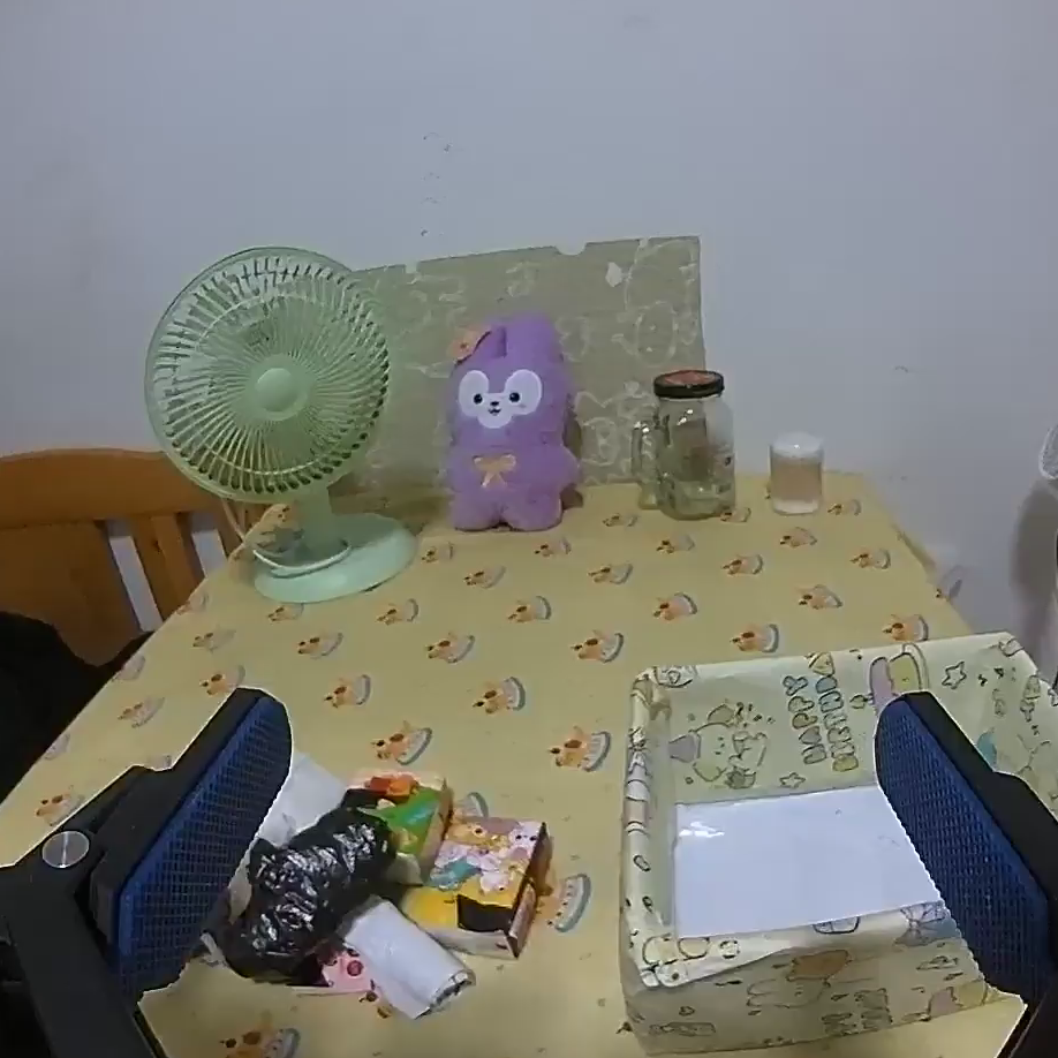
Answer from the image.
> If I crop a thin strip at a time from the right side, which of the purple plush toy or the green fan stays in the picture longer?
the green fan
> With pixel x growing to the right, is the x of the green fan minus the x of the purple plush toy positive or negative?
negative
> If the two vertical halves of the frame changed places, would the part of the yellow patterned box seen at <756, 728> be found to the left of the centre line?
yes
